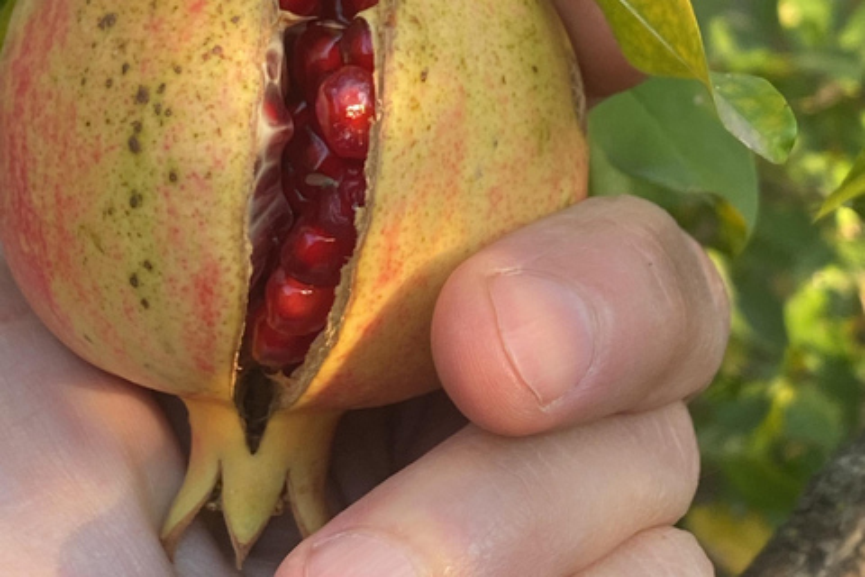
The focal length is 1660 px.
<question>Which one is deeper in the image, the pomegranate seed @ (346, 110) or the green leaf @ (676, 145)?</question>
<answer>green leaf</answer>
